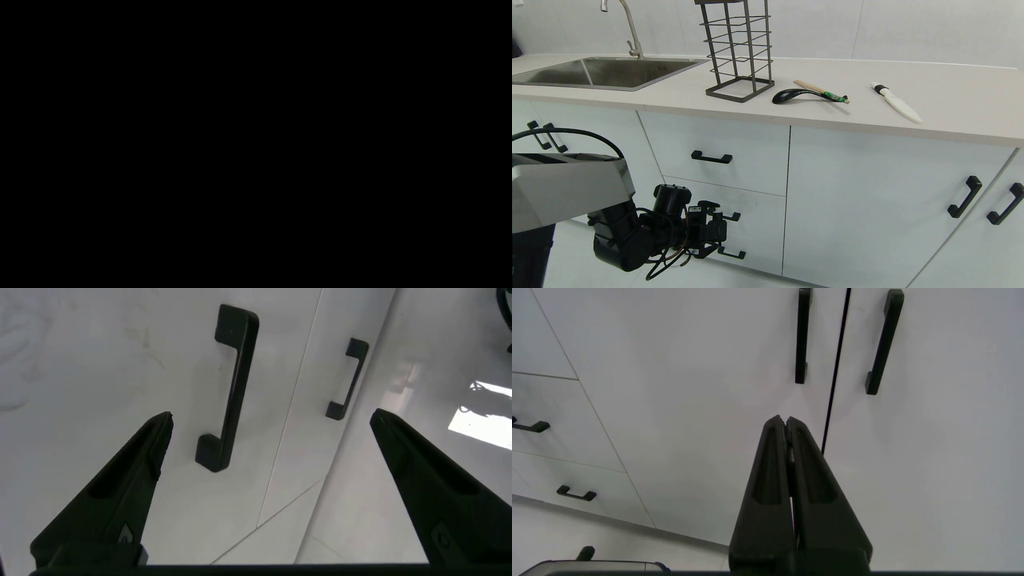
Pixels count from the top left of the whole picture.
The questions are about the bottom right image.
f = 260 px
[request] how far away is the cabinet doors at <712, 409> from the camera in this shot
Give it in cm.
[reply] 36.5 centimeters.
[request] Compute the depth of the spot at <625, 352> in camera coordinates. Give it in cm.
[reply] 34.6 centimeters.
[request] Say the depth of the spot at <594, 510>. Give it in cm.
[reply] 68.8 centimeters.
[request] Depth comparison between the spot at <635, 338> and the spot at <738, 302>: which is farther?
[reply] The spot at <635, 338>.
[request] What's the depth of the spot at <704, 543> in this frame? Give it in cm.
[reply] 70.8 centimeters.
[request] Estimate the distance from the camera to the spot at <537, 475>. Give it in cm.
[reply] 65.7 centimeters.
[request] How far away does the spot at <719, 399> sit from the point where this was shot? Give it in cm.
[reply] 35.1 centimeters.
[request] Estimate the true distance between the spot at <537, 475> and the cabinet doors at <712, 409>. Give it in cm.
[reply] 59.6 centimeters.
